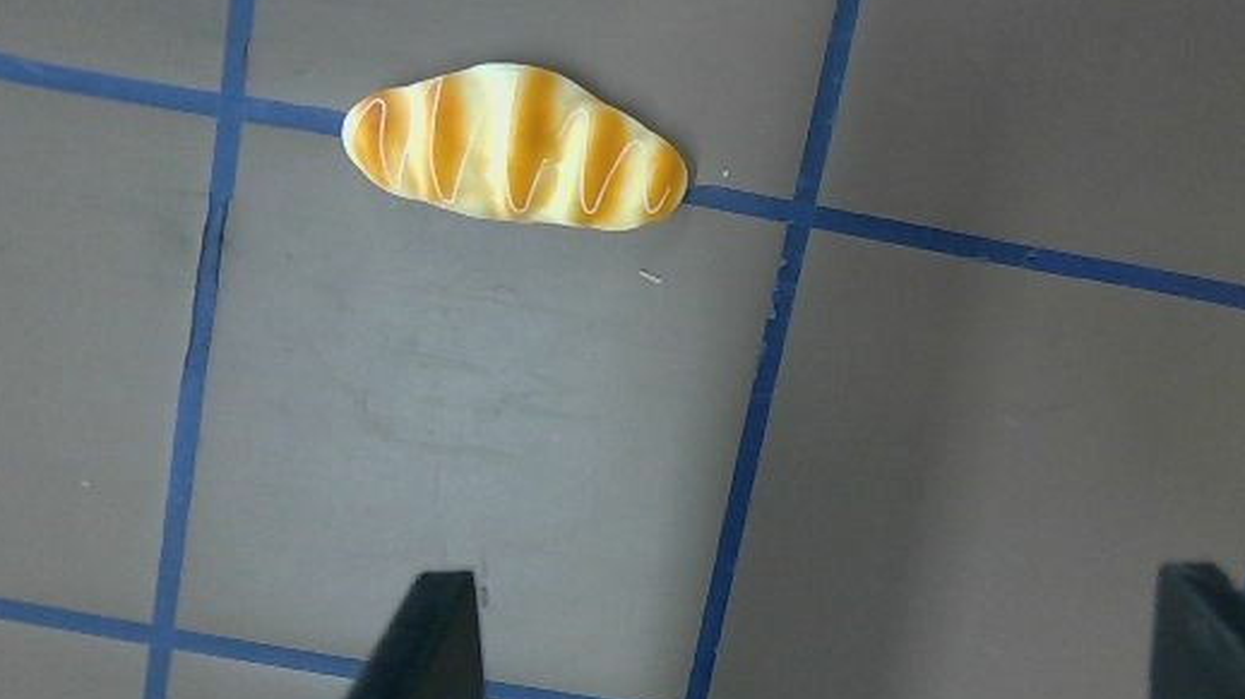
To pick up the toy bread loaf, how wide is it across? Round it.
6 cm
Before I go further, how long is the toy bread loaf? Round it.
13 cm
how far away is the toy bread loaf from the camera in this shot
Round it.
43 cm
